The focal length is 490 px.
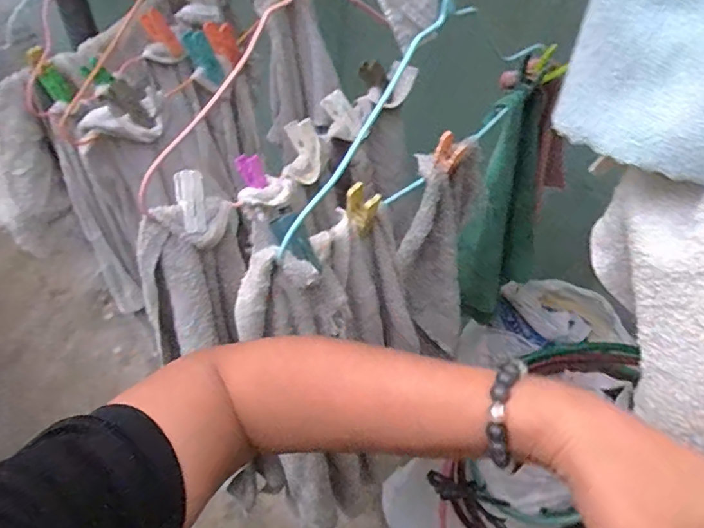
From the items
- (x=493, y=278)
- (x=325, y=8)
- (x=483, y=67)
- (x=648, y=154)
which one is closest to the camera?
(x=648, y=154)

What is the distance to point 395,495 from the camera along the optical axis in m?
1.327

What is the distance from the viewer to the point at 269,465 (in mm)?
863

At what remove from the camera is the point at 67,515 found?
232 mm

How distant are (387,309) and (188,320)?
219mm

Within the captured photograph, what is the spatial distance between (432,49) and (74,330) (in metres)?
1.758

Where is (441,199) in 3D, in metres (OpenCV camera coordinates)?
(0.096, -0.069, 0.525)

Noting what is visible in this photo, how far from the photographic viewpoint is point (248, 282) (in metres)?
0.427

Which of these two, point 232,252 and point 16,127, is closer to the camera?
point 232,252

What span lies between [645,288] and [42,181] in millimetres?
718

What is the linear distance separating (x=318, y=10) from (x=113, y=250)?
0.458 meters

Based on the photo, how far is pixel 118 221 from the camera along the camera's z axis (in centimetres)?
66.6

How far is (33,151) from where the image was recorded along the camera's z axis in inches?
25.75

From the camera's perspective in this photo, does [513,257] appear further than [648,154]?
Yes

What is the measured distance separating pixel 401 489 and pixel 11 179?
1139 mm

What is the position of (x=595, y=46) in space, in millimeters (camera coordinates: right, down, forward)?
(128, -114, 259)

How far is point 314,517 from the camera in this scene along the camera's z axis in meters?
0.722

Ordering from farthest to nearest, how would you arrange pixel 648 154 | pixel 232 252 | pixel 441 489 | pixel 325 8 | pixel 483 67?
pixel 441 489 → pixel 325 8 → pixel 483 67 → pixel 232 252 → pixel 648 154

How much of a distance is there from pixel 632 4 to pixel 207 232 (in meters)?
0.382

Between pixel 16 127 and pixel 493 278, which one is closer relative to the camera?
pixel 16 127

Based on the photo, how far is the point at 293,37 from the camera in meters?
0.717

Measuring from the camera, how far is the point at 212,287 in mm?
529

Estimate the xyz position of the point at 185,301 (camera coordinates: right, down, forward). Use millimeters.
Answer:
(-175, 39, 517)
